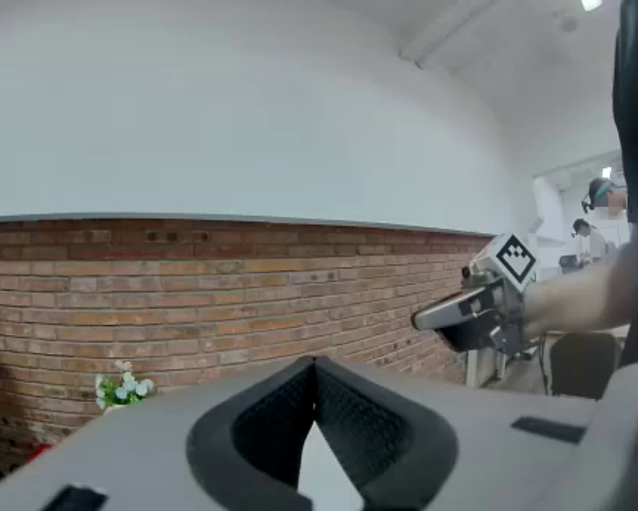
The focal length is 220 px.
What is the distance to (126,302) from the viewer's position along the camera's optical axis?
62.3 cm

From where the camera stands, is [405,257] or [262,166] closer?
[262,166]

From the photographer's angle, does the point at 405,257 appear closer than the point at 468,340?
No

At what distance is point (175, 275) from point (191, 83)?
29.32 inches

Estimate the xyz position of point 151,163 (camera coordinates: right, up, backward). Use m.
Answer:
(-0.541, 0.300, -0.579)

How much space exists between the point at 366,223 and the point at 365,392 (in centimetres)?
97.0

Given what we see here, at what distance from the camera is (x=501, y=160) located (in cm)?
202.2

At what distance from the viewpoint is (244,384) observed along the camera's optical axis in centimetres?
8.1

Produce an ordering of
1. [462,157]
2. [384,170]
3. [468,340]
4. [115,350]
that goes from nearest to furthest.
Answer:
[468,340] < [115,350] < [384,170] < [462,157]

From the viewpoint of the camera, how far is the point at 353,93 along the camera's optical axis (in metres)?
1.028

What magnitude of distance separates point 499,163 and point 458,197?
1.331 metres

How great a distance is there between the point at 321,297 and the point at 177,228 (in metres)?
0.657

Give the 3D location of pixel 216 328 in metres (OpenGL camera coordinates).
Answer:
(-0.383, -0.278, -0.766)

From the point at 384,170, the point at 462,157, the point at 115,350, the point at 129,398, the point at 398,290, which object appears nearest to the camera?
the point at 129,398

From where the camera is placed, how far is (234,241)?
83.0 cm

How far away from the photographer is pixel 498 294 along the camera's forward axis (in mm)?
251

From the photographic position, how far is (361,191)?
38.08 inches

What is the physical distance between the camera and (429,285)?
1.345m

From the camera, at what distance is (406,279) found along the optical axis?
125.2 centimetres

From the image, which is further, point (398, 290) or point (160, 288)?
point (398, 290)

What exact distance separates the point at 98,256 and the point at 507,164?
355.8 centimetres

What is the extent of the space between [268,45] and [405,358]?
5.996 feet

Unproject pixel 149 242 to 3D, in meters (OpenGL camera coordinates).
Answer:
(-0.611, 0.043, -0.681)
